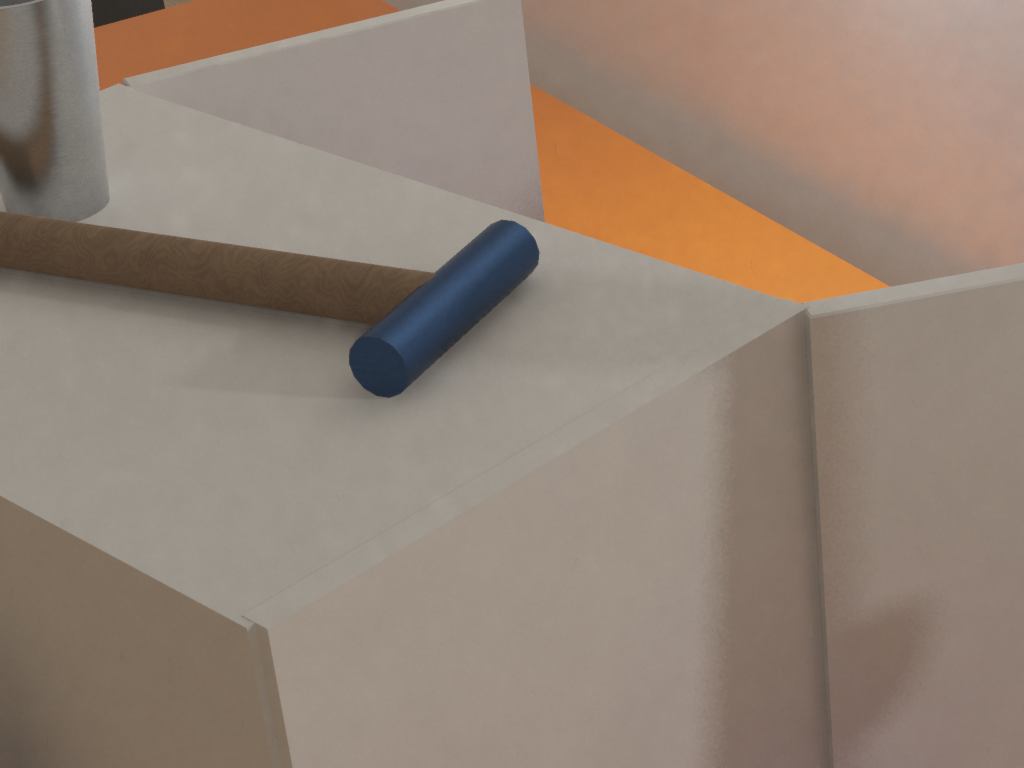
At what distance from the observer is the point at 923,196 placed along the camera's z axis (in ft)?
5.449

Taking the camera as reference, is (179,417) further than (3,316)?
No

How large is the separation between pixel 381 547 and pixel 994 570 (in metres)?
0.320

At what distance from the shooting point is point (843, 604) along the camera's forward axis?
3.457ft

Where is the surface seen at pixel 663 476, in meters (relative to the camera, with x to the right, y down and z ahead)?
(0.059, 0.036, 0.957)

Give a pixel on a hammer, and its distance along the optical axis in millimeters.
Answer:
(295, 284), 1020 millimeters

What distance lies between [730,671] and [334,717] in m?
0.223

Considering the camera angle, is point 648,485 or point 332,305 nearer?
point 648,485

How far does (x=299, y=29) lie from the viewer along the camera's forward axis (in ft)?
7.238

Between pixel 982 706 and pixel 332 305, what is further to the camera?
pixel 982 706

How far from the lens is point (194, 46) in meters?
2.196

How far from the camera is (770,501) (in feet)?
3.321

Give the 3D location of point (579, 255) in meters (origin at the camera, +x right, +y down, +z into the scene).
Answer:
(0.029, -0.055, 1.060)

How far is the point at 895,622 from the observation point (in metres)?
1.063

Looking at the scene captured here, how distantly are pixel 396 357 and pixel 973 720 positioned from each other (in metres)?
0.329

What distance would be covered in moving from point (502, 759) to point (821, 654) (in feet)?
0.639

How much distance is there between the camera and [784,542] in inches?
40.45

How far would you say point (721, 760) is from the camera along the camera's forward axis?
1.039 metres
